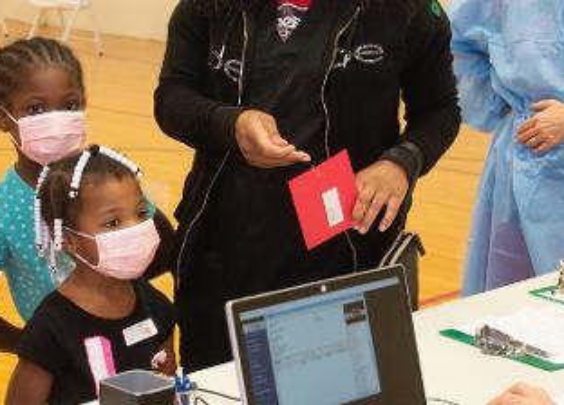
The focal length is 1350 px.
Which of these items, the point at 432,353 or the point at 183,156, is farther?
the point at 183,156

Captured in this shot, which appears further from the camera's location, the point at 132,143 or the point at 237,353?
the point at 132,143

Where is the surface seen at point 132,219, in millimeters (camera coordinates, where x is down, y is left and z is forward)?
(33, 287, 2582)

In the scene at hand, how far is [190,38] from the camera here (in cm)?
269

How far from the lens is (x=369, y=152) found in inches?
104

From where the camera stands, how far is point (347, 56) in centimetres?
256

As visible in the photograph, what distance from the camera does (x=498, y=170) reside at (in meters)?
3.38

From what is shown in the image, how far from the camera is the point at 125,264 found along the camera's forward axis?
251 centimetres

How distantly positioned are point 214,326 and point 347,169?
44 centimetres

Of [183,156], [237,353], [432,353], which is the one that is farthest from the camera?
[183,156]

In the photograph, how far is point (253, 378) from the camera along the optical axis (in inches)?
70.9

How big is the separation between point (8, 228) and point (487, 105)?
1.32m

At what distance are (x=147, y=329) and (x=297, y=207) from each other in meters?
0.37

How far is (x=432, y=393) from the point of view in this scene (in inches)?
91.3

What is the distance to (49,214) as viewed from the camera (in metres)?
2.60

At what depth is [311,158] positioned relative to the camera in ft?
8.49

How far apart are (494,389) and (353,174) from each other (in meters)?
0.48

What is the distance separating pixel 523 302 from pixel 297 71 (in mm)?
763

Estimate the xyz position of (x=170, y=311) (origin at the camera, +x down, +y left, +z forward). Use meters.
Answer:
(0.22, 0.22, 2.66)

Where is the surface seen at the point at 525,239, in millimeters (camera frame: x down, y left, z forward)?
(91, -599, 3360)

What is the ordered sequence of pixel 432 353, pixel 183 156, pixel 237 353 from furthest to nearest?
pixel 183 156, pixel 432 353, pixel 237 353

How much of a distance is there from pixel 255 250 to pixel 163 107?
0.34 metres

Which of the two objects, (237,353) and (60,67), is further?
(60,67)
